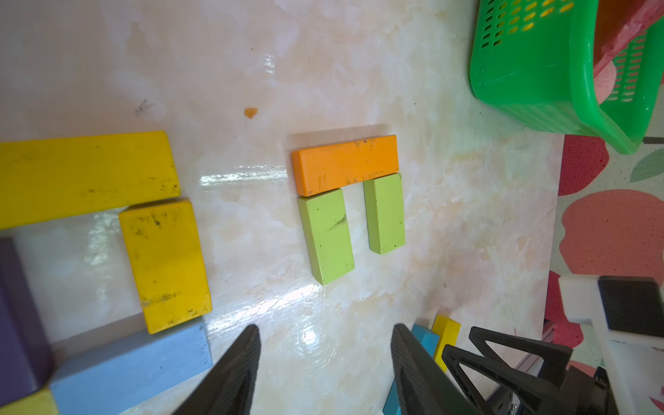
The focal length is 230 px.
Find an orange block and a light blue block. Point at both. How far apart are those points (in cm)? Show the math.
Orange block: at (328, 167), depth ≈ 15.7 cm
Light blue block: at (102, 382), depth ≈ 10.8 cm
Gap in the image plane ≈ 14.6 cm
Depth gap = 15.7 - 10.8 = 4.9 cm
Straight-line distance = sqrt(gap in the image plane^2 + depth gap^2) = sqrt(14.6^2 + 4.9^2) = 15.4 cm
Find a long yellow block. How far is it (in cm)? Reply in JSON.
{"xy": [63, 177], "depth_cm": 9.3}
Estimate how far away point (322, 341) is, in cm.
19.0
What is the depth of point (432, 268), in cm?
25.4
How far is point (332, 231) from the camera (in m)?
0.164
